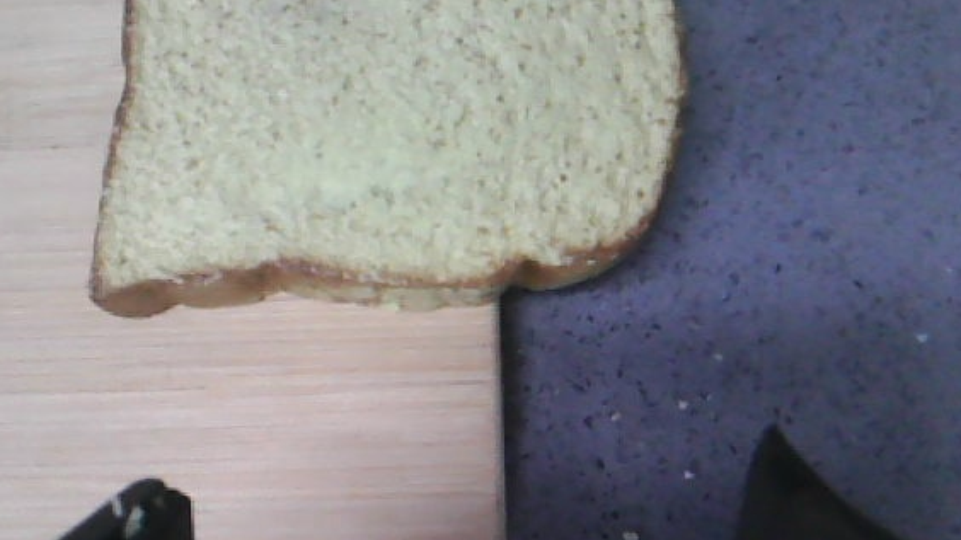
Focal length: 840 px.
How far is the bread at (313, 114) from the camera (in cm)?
20.7
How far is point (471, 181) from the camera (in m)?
0.199
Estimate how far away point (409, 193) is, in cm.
20.0
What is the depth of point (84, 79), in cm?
23.8
